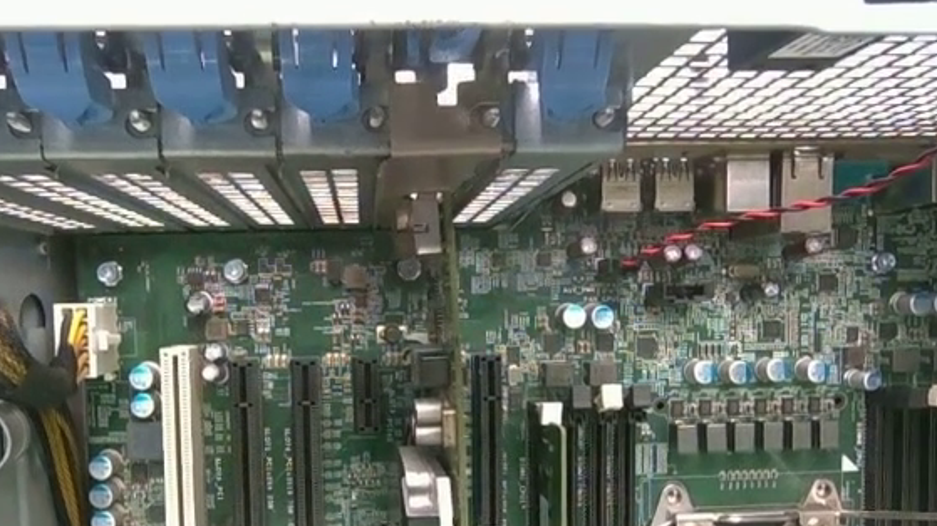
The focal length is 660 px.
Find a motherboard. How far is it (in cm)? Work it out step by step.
Position in the image: (590, 381)
Edge pixels: (89, 500), (915, 403)
Apparent size = √((915 − 89)² + (500 − 403)²) = 832 px
Physical size ≈ 27.8 cm
Distance = focal length × physical size ÷ apparent size = 660 × 27.8 ÷ 832 = 22.1 cm
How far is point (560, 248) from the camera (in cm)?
22.7
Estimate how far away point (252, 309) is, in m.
0.223
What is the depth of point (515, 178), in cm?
14.0
